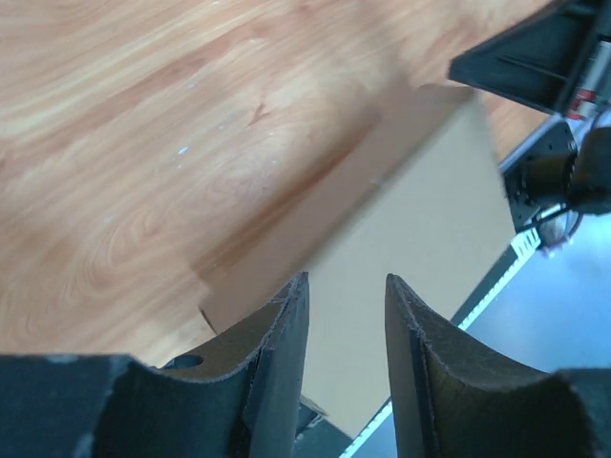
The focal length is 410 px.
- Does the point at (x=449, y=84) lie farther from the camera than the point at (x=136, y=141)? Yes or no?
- yes
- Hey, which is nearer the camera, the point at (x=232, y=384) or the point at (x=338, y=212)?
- the point at (x=232, y=384)
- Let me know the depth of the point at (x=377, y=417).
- 0.438 meters
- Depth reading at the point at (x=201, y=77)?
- 0.357 meters
